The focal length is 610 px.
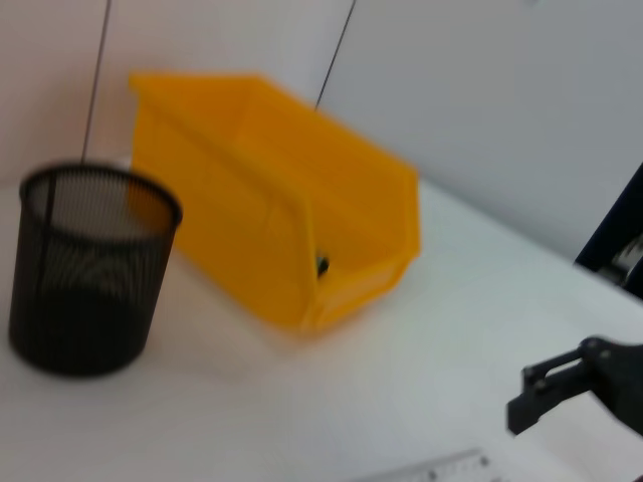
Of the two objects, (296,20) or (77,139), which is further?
(296,20)

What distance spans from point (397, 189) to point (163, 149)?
0.598 feet

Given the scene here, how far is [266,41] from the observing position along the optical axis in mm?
683

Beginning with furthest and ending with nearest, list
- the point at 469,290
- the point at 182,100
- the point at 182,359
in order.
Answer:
the point at 469,290 > the point at 182,100 > the point at 182,359

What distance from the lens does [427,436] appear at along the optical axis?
0.41 metres

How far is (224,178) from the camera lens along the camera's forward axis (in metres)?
0.42

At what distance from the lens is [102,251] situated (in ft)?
1.01

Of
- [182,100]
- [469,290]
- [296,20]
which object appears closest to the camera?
[182,100]

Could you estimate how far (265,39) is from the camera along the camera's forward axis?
26.72 inches

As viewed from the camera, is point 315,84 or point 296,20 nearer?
point 296,20

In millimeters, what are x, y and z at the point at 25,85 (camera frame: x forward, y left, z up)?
(463, 216, 118)

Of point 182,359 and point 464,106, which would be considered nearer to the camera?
point 182,359

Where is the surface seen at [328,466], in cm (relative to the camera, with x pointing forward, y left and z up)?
(36.4, -0.8, -13.2)

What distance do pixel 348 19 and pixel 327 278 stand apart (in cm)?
43.4

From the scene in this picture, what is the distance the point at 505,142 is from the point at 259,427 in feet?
1.77

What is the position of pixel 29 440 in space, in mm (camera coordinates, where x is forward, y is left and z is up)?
(315, 145, -100)

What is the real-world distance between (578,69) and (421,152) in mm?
209

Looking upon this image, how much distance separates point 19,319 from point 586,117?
0.64 metres

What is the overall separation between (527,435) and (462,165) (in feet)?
1.42

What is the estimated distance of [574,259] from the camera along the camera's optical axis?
30.69 inches

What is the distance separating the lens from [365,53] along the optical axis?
0.81 metres

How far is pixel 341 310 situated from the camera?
0.44 meters

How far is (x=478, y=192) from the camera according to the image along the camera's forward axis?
0.81 meters
